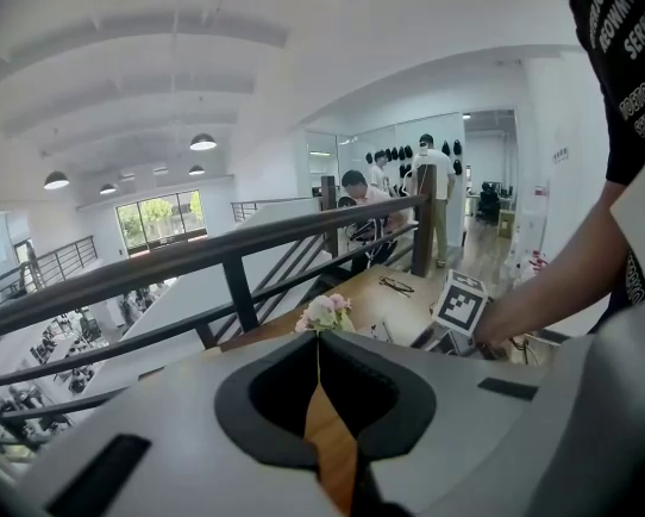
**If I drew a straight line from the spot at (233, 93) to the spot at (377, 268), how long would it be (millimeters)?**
I get 4464mm.

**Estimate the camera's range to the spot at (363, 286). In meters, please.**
Approximately 0.698m.

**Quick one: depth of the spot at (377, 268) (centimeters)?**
About 82.0cm from the camera.

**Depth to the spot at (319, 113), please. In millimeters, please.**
The spot at (319, 113) sits about 2081mm away.

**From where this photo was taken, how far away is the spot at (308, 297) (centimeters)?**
Maybe 250.2cm.

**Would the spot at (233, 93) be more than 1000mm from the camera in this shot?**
Yes.

